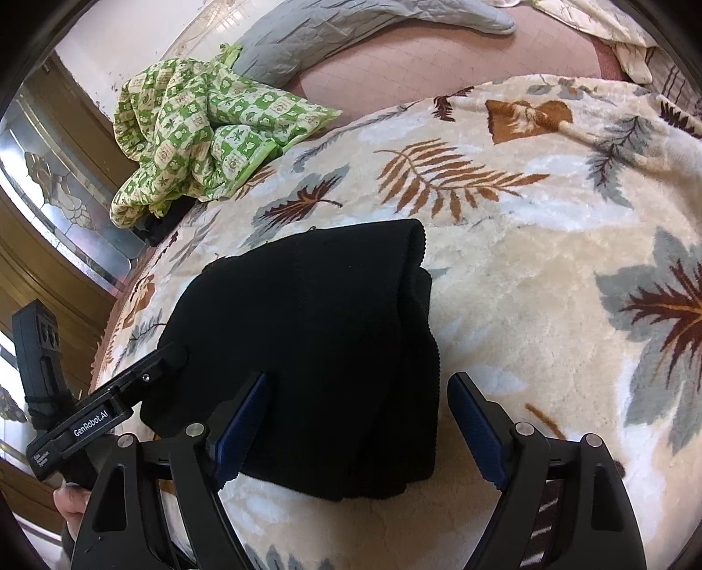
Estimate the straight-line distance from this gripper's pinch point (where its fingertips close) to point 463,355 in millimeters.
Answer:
56

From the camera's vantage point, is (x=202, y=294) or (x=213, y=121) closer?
(x=202, y=294)

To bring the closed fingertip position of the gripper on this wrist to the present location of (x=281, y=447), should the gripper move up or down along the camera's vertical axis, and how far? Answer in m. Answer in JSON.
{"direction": "down", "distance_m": 0.026}

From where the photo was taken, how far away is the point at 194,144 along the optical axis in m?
0.396

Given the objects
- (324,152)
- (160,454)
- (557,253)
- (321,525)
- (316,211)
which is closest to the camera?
(160,454)

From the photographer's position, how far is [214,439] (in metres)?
0.066

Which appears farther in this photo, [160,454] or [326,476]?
[326,476]

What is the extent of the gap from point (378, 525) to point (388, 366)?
8.5cm

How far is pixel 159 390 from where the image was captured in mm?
144

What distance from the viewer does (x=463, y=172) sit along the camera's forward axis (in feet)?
0.706

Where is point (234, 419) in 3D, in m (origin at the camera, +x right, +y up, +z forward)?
(-0.042, -0.040, 0.078)

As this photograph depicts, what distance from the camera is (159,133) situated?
0.342m

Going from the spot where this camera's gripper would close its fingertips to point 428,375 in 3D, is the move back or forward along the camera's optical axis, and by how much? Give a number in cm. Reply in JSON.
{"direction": "back", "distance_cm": 2.3}

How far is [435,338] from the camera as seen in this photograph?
148 millimetres

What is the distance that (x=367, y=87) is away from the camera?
401 millimetres

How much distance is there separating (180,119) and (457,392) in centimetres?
60.4

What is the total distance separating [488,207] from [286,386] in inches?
7.15

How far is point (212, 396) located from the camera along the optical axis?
0.432 feet

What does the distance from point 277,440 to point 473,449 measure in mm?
80

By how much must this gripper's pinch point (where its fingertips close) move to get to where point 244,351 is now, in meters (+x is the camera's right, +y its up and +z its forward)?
(-0.062, 0.010, 0.005)

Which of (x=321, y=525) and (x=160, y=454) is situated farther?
(x=321, y=525)

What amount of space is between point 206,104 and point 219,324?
554 millimetres

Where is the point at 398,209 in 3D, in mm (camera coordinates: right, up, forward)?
(35, 81, 225)

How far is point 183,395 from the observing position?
0.140 metres

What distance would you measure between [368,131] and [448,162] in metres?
0.175

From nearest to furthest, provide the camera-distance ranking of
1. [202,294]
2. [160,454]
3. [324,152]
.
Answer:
[160,454] < [202,294] < [324,152]

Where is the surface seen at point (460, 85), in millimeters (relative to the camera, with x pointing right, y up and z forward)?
(186, 396, 348)
